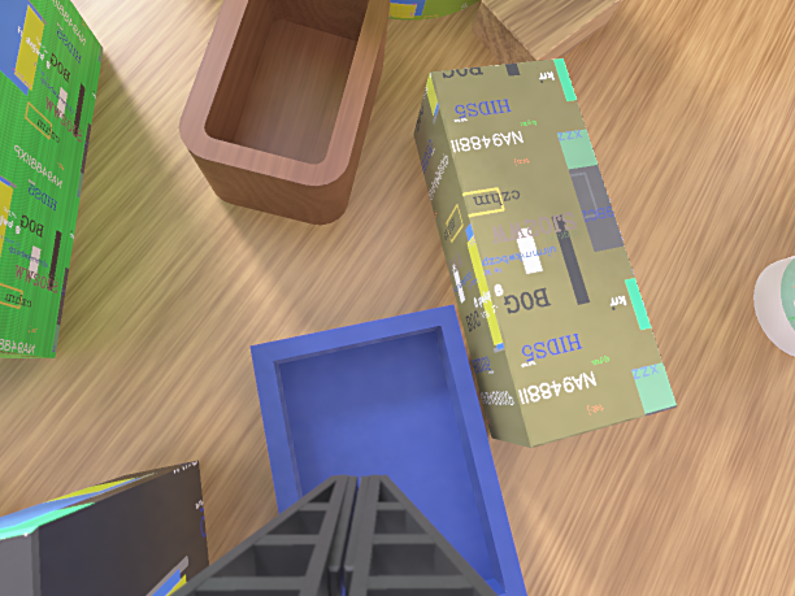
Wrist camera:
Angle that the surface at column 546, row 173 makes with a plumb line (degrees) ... 90
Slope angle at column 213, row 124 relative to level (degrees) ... 90
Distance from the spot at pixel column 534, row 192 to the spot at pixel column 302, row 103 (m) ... 0.117
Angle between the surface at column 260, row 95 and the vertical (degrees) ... 90
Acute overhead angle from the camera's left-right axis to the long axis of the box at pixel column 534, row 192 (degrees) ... 77
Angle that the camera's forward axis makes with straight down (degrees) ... 15
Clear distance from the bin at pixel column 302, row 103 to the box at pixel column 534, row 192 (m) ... 0.023
